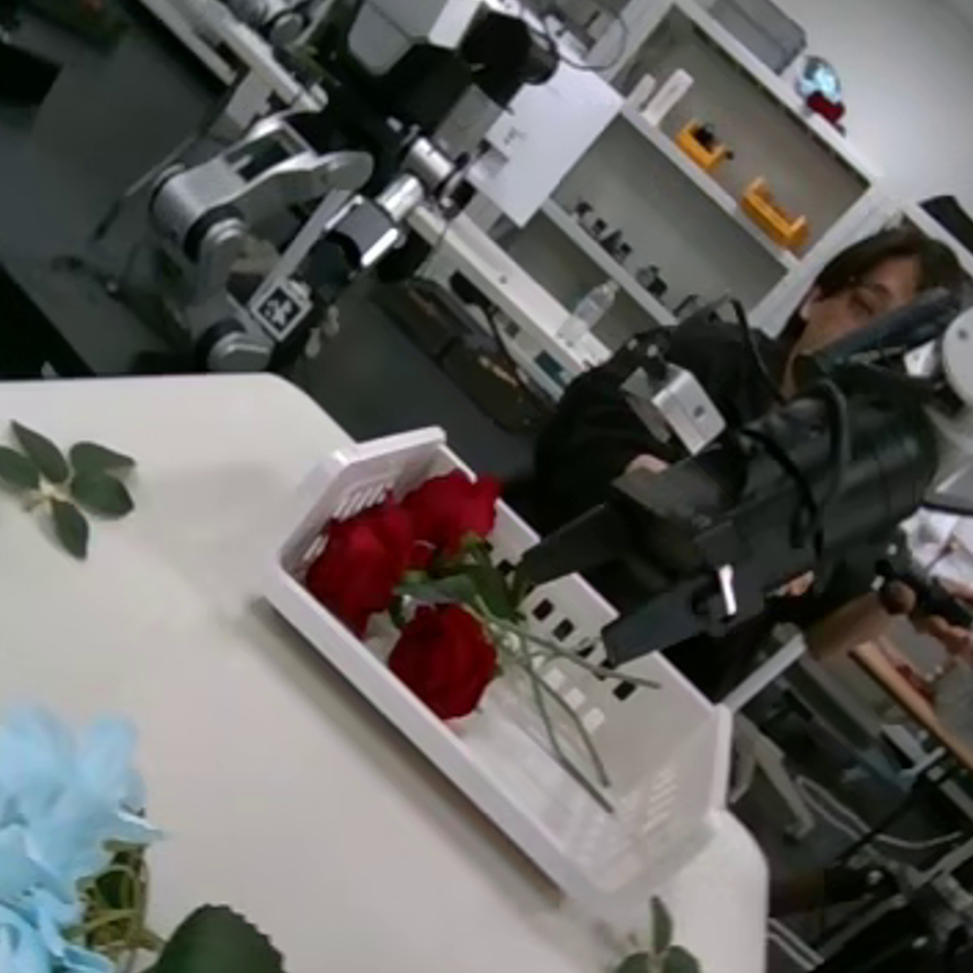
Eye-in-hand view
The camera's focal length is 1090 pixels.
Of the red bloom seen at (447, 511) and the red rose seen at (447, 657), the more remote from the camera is the red bloom.
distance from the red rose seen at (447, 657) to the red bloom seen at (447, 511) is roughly 17 centimeters
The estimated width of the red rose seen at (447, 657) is 7 centimeters.
